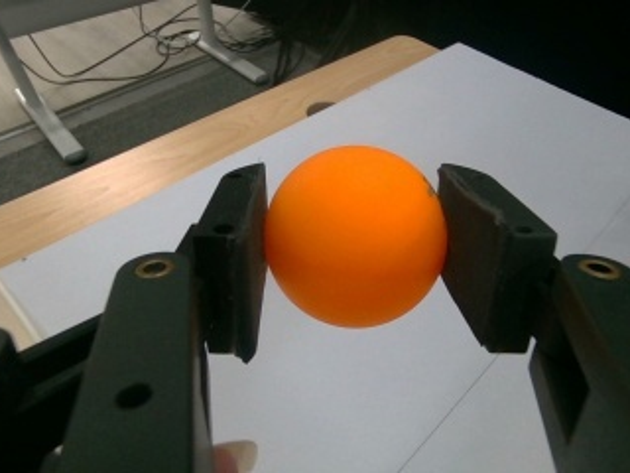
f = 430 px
> Depth reading at the ball seen at (355, 235)?
9.1 cm
> Taking 47 cm as the threshold, is point (44, 267) beyond it from the camera?
no
> If I'm looking through this camera, how far away is point (125, 138)?
159.1 cm
> Find the depth of point (398, 270).
9.3 cm
> How far is point (158, 217) from me, looking through this camera?
37.5 cm
> What's the camera depth reading for point (410, 436)?
25.9 cm
